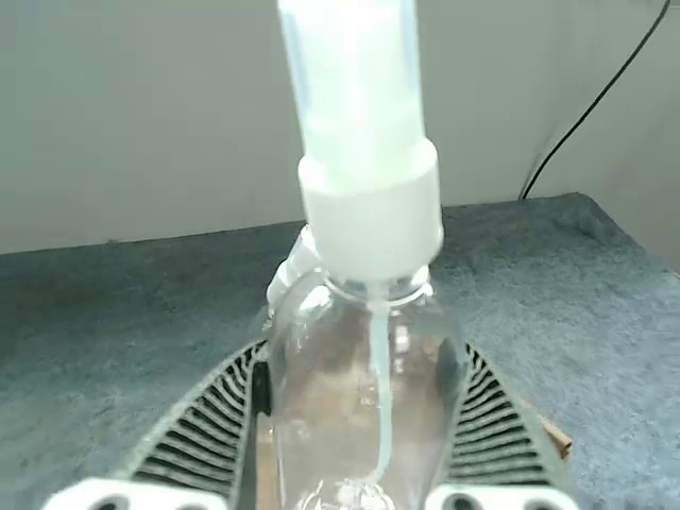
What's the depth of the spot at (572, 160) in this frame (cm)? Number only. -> 52.4
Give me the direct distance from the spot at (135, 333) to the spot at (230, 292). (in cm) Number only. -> 7.4
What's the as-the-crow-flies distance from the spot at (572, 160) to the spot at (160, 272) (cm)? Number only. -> 43.4
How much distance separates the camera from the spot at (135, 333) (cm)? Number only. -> 34.6
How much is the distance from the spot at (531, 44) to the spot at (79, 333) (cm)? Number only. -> 43.4
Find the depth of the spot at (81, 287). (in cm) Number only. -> 37.7
